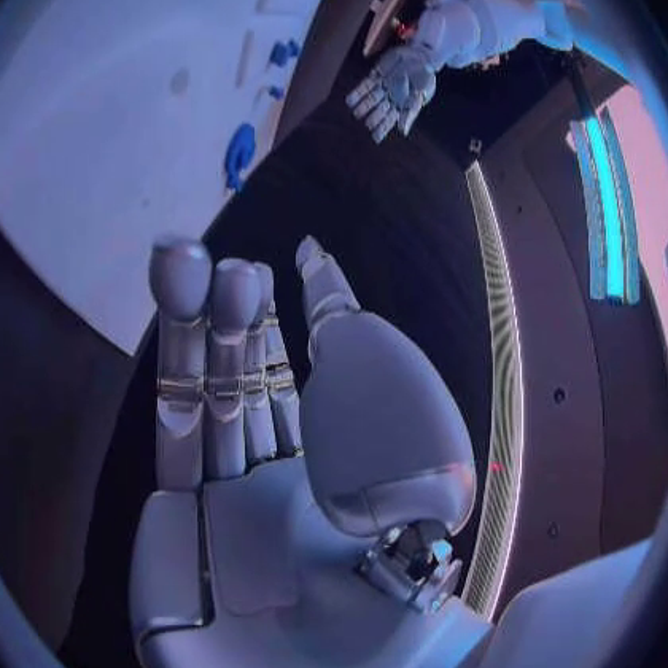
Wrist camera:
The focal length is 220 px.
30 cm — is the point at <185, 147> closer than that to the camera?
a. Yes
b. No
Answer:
a
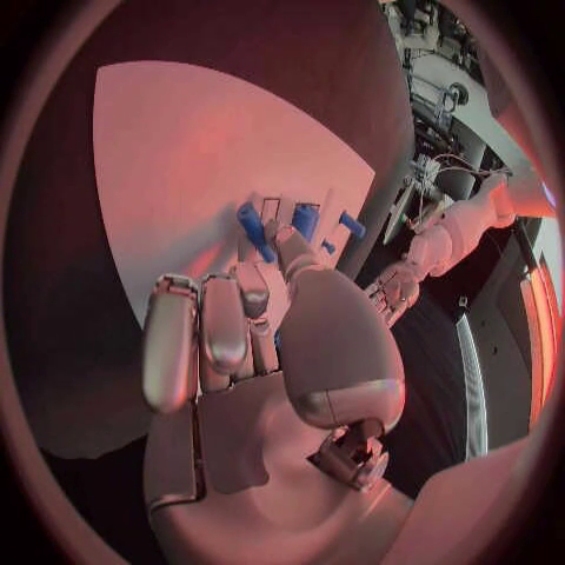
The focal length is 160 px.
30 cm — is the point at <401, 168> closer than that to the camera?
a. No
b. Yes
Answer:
a
